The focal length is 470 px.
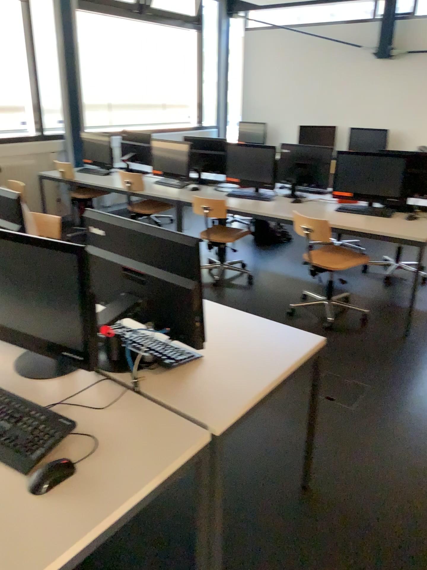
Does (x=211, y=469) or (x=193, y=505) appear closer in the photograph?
(x=211, y=469)

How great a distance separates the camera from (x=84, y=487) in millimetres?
1109

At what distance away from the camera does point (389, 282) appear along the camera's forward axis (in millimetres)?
4102

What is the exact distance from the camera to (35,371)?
5.17 feet

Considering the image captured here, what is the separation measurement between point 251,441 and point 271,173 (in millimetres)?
2913

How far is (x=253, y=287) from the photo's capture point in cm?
423

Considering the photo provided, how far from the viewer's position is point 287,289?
165 inches

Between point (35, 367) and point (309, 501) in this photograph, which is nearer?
point (35, 367)

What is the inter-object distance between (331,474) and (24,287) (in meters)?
1.57

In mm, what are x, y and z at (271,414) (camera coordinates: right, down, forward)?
(318, 732, 2561)

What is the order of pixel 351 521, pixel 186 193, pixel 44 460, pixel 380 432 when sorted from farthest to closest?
pixel 186 193, pixel 380 432, pixel 351 521, pixel 44 460

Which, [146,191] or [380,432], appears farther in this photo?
[146,191]

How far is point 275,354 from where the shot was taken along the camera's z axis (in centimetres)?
173

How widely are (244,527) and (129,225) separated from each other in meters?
1.26

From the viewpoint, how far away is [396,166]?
12.3ft

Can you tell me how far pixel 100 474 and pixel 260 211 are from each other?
126 inches

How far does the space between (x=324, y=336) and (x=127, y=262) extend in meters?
2.19

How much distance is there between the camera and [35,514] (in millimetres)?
1042

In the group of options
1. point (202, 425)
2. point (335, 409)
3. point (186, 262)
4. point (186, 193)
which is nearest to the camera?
point (202, 425)

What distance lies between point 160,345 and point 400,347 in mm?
2218

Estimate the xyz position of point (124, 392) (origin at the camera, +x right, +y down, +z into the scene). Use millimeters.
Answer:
(-277, 355, 1487)

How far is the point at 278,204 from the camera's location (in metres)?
4.08

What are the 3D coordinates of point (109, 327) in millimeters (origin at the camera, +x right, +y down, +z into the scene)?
(-343, 161, 1568)
